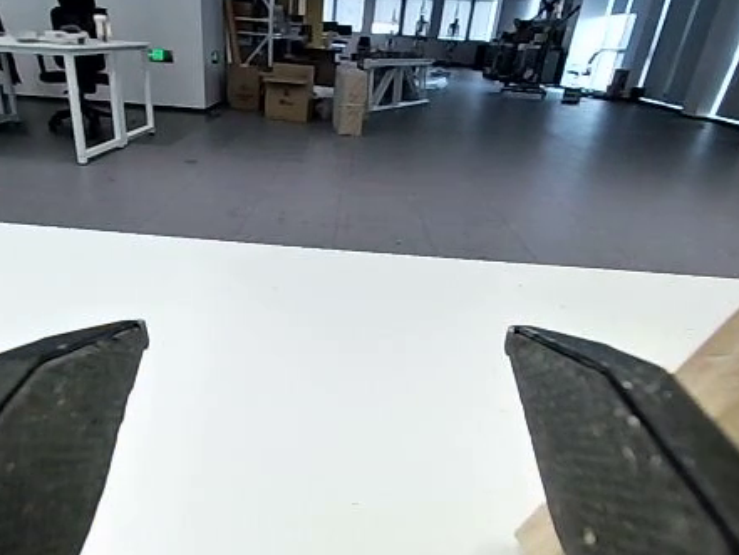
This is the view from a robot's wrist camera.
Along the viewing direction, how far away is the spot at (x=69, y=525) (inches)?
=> I'd estimate 3 inches.
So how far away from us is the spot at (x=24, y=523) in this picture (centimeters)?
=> Somewhere near 6 centimeters.
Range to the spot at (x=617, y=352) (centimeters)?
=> 8 centimeters.
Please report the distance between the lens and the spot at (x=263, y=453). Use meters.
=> I'd estimate 0.23 meters.
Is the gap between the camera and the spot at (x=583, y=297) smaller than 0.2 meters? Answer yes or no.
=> no
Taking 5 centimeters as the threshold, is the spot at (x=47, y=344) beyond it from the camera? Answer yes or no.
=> yes
